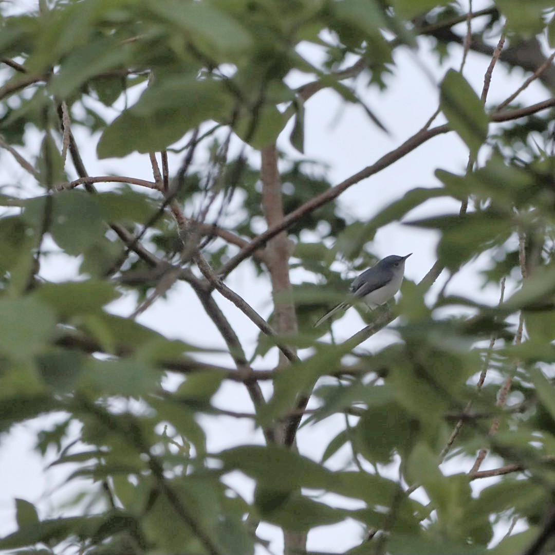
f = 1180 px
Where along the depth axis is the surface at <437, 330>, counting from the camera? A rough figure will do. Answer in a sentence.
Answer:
From the look of it, the surface at <437, 330> is 0.37 metres from the camera.
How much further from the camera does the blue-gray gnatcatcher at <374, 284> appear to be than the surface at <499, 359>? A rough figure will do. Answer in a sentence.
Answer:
Subtracting the depth of the surface at <499, 359> from that of the blue-gray gnatcatcher at <374, 284> gives 0.64 metres.
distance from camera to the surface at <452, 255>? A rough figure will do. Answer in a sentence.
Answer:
The estimated depth of the surface at <452, 255> from the camera is 0.38 metres.
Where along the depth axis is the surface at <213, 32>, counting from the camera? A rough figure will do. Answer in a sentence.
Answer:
Seen from the camera, the surface at <213, 32> lies at a depth of 0.37 metres.
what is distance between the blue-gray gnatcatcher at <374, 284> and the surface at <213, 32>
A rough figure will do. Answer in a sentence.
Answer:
The actual distance between the blue-gray gnatcatcher at <374, 284> and the surface at <213, 32> is close to 0.67 metres.
